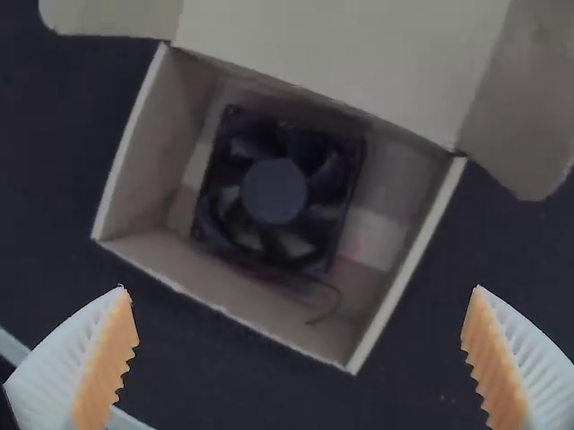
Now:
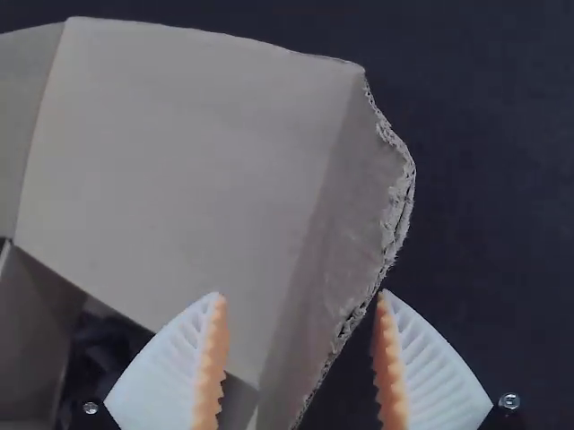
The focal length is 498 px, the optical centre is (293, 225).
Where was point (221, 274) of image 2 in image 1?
[423, 58]
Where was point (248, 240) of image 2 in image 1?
[447, 34]
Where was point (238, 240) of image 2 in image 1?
[437, 33]
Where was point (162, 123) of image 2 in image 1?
out of view
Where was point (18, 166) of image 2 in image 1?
out of view
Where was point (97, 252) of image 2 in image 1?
[290, 40]
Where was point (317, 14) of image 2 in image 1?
out of view
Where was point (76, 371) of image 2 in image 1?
[216, 164]
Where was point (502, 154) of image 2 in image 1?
out of view
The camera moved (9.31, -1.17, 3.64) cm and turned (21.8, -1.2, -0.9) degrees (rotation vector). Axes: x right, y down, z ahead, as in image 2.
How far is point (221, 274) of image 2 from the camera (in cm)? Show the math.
Match in image 1: (423, 58)
Lens distortion: too large to triangulate
Estimated depth ≈ 18.9 cm
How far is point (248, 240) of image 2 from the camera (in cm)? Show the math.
Match in image 1: (447, 34)
Lens distortion: too large to triangulate
Estimated depth ≈ 18.5 cm
